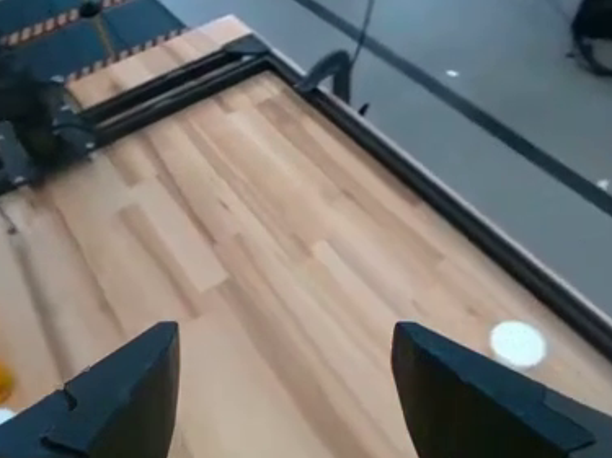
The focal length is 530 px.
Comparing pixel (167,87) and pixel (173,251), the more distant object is pixel (167,87).
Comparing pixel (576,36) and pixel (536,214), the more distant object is pixel (576,36).
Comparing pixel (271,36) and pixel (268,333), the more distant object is pixel (271,36).
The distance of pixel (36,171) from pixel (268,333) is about 40.4 centimetres.
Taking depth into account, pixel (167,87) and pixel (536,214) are 133.5 centimetres apart.
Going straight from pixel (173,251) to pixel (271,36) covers 206.8 centimetres.
